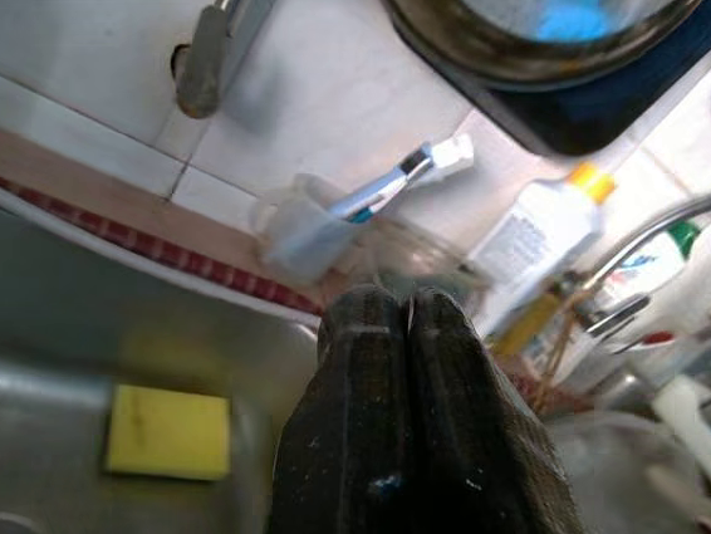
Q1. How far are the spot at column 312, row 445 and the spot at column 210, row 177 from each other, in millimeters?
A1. Estimated: 402 mm.

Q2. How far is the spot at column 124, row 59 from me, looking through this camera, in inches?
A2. Around 14 in.

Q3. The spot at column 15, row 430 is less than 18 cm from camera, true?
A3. no

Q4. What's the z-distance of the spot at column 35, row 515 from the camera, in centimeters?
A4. About 34 cm from the camera.

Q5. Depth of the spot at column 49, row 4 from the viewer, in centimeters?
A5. Looks like 33 cm.

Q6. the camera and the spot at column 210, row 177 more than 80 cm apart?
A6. no

